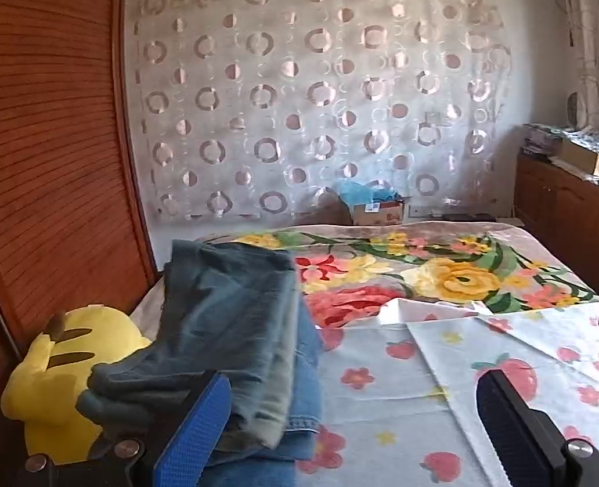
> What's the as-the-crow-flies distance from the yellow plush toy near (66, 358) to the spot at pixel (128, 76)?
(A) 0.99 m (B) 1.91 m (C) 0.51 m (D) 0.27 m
B
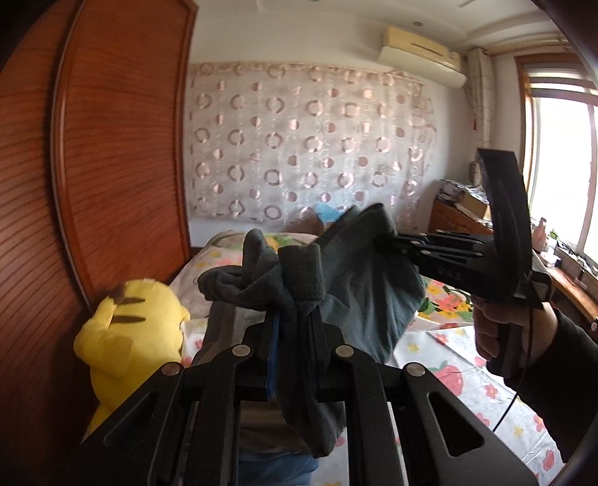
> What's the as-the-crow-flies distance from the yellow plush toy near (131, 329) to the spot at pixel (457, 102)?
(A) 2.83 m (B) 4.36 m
A
